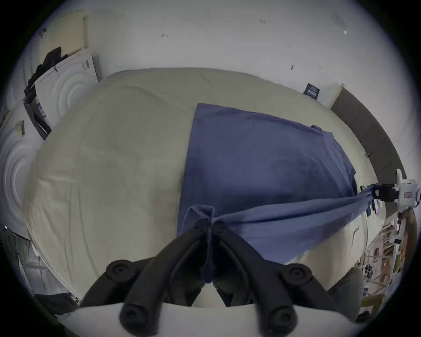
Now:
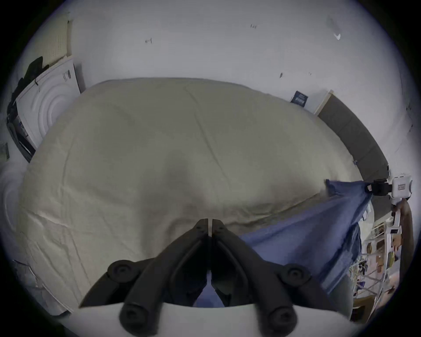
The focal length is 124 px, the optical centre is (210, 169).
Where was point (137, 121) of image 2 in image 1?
[157, 97]
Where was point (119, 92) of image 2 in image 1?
[137, 78]
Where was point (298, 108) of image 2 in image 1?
[310, 99]
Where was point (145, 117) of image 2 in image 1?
[164, 95]
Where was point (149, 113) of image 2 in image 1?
[167, 92]
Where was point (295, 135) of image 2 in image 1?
[306, 119]
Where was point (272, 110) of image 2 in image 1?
[284, 97]
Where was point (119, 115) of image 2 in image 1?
[139, 94]
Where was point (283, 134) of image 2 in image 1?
[294, 116]
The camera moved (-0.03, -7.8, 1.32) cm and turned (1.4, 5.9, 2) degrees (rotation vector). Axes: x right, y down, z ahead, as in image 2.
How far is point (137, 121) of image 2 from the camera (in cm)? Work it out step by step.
Match in image 1: (157, 97)
Lens distortion: too large to triangulate
Depth ≈ 32.1 cm
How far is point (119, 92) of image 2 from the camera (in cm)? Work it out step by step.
Match in image 1: (137, 78)
Lens distortion: too large to triangulate
Depth ≈ 43.1 cm
